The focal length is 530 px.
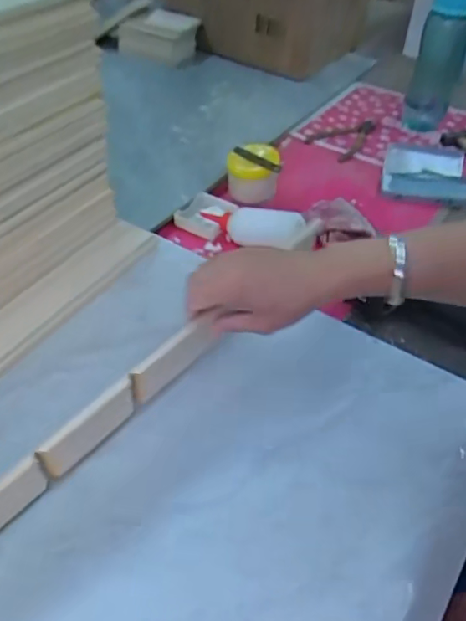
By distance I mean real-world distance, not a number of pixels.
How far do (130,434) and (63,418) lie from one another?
91mm

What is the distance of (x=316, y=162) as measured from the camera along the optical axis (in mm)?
930

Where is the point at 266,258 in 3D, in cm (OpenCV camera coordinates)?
(2.9, -4.6, 47.2)

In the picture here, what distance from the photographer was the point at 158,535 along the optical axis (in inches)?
17.66

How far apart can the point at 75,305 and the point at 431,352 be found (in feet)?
1.37

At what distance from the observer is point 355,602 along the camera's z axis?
42.1 cm

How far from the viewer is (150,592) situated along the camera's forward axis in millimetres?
417

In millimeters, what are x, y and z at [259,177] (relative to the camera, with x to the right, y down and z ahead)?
(40, -201, 815)

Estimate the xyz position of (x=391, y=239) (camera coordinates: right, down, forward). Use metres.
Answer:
(0.133, -0.059, 0.459)

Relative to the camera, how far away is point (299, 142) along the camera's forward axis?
0.98 meters

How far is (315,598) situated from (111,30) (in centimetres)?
123.6

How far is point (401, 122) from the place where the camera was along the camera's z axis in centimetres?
102.6

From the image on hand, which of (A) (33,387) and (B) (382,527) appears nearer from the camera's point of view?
(B) (382,527)

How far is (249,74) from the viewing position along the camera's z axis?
1.15 m

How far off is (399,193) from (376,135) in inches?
7.82

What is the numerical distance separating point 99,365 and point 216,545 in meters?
0.23

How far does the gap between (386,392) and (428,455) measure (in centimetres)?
7.5

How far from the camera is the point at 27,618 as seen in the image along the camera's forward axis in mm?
393

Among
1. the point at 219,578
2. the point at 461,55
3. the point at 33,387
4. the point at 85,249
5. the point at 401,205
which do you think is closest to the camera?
the point at 219,578

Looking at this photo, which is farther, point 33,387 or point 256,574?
point 33,387

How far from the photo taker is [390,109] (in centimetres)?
105.5

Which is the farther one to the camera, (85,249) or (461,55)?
(461,55)

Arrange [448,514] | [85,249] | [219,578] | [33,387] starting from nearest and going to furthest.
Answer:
1. [219,578]
2. [448,514]
3. [33,387]
4. [85,249]
